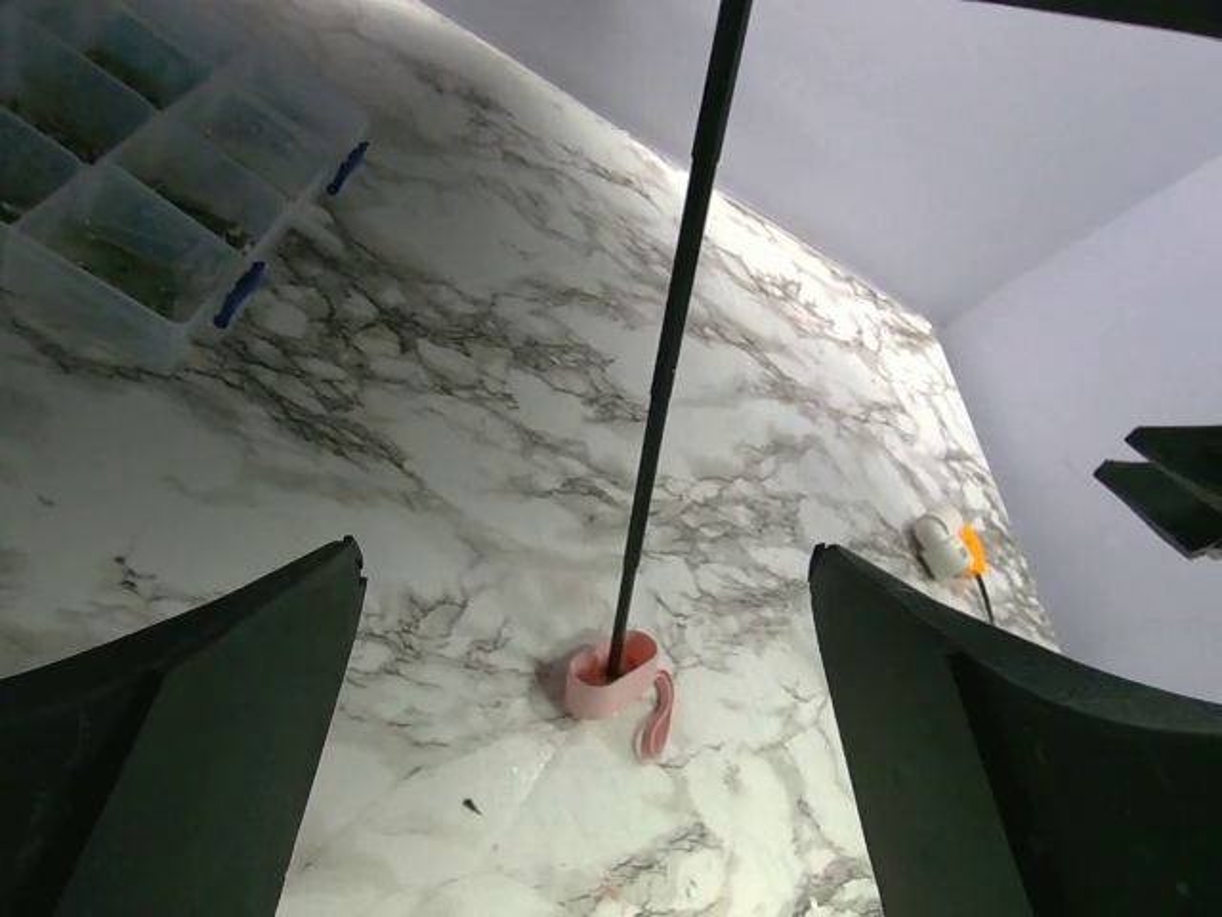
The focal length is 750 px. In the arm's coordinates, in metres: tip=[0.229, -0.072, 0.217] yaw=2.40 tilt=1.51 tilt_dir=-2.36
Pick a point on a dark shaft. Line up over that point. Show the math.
Dark shaft: at (673, 339)
Spot straight below the gripper: (264, 766)
Error right in the picture ≈ 0.064 m
Error up in the picture ≈ 0.131 m
Picture right, in the arm's axes = (cos(yaw), sin(yaw)) = (cos(2.40), sin(2.40)) = (-0.737, 0.675)
Picture up, in the arm's axes = (-sin(yaw), cos(yaw)) = (-0.675, -0.737)
Move = error right · picture right + error up · picture up = 0.064 · (-0.737, 0.675) + 0.131 · (-0.675, -0.737) = (-0.136, -0.053) m
Goal = tip + move = (0.229, -0.072) + (-0.136, -0.053) = (0.093, -0.125) m
Length of the move = √((-0.136)² + (-0.053)²) = 0.146 m
Lined up before the move (within 0.02 m)? 0.146 ≥ 0.02, so no
